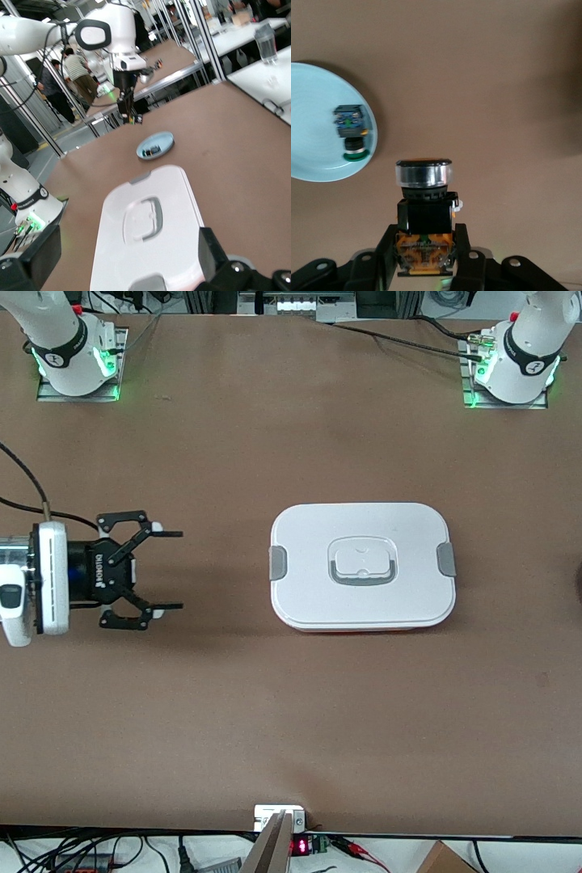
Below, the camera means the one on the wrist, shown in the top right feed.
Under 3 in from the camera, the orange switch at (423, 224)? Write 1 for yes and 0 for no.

0

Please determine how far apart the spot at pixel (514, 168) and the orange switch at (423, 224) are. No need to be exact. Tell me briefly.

They're about 13 in apart.

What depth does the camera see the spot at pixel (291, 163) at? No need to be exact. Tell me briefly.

Estimated at 15 in.

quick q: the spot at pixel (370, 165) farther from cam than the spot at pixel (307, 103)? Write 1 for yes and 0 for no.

1

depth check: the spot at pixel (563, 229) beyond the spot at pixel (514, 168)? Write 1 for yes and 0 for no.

1

